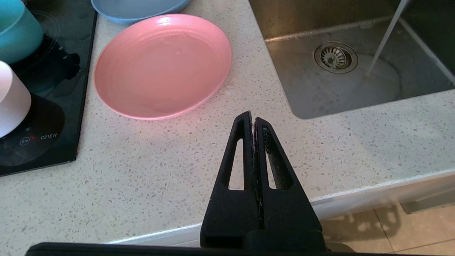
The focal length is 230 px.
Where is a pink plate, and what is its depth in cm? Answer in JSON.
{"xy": [163, 65], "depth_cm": 36.4}
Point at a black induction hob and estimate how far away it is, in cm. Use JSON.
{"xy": [38, 146], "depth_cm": 30.7}
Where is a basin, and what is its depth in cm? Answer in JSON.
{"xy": [322, 34], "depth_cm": 66.9}
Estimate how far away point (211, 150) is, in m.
0.28
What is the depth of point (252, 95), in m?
0.32
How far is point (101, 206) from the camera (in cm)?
26.5
